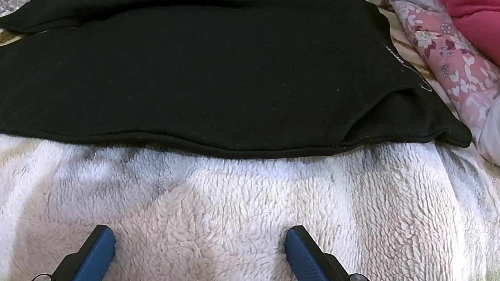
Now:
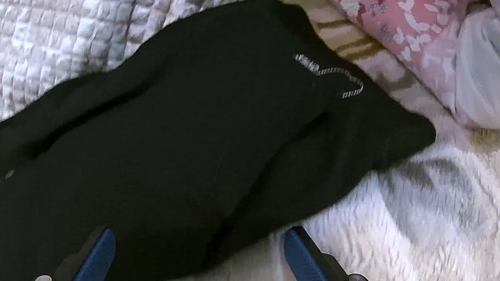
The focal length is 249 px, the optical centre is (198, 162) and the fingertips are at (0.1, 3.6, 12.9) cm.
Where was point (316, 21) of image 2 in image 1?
[392, 36]
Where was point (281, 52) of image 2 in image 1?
[372, 40]
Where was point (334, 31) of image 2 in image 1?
[405, 49]
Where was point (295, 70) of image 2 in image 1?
[388, 54]
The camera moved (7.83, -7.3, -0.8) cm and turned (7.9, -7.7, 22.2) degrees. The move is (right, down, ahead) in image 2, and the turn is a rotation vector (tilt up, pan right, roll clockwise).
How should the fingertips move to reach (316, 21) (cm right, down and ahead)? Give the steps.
Same point in image 1: (392, 36)
Lens distortion: too large to triangulate
Estimated depth ≈ 23.4 cm
Right of the camera ≈ 13.9 cm
Down from the camera ≈ -16.6 cm
From the fingertips = (right, down, depth) − fingertips = (13.9, -16.6, 23.4) − (0.1, 3.6, 12.9) = (13.8, -20.2, 10.5) cm
Between the fingers? no
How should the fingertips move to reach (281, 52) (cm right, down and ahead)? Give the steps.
Same point in image 1: (372, 40)
Lens distortion: too large to triangulate
Estimated depth ≈ 18.9 cm
Right of the camera ≈ 7.1 cm
Down from the camera ≈ -9.4 cm
From the fingertips = (right, down, depth) − fingertips = (7.1, -9.4, 18.9) − (0.1, 3.6, 12.9) = (7.0, -13.0, 6.0) cm
Between the fingers? no
